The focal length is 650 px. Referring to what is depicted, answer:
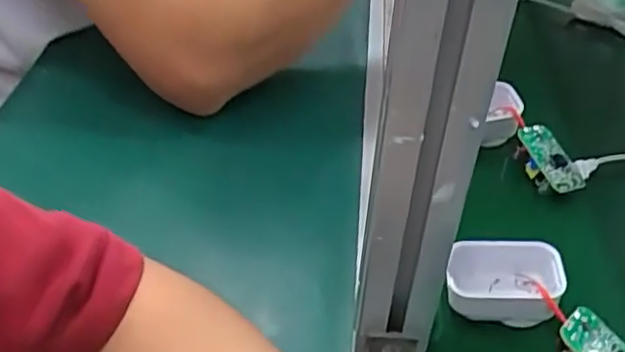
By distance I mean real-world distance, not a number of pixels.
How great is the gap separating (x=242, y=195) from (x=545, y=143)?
261mm

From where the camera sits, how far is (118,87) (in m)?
0.573

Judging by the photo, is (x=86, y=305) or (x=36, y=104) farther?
(x=36, y=104)

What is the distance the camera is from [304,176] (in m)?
0.559

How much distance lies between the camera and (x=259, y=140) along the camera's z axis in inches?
22.04

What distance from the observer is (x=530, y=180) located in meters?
0.515

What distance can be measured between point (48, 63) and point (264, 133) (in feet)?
0.680

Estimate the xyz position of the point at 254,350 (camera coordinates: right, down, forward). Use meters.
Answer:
(-0.024, 0.073, 0.274)

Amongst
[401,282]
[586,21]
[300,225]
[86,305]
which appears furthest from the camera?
[586,21]

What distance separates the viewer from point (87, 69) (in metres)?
0.585

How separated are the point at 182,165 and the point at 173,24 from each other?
12.4cm

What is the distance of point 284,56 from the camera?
1.847 feet

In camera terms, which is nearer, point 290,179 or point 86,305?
point 86,305

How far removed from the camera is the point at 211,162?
57.2 centimetres

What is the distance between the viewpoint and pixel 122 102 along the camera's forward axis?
0.569m

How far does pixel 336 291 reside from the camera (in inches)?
24.08

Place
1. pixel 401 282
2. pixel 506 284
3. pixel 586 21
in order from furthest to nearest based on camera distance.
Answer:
pixel 586 21 > pixel 506 284 > pixel 401 282

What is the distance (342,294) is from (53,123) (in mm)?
301

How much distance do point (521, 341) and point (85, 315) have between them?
260 mm

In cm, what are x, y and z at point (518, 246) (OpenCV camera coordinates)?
(13.2, 4.5, 41.0)

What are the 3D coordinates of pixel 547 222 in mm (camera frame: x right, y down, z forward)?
(194, 38, 528)

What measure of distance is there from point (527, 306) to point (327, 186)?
0.223m

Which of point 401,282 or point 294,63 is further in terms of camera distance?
point 294,63
